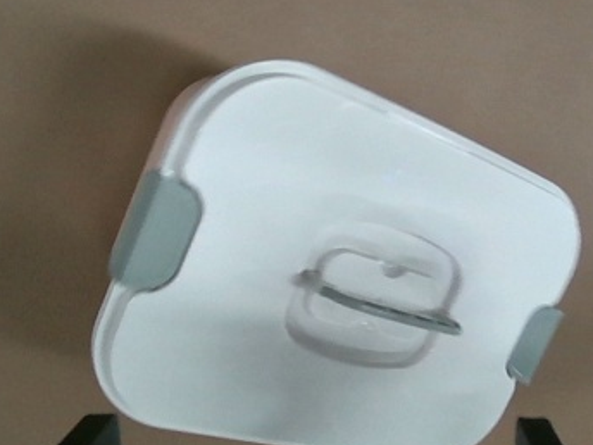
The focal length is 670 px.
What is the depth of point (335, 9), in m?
0.53
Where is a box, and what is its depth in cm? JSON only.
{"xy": [269, 349], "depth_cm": 42.2}
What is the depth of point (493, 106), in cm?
62.9
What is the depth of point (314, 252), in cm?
41.5
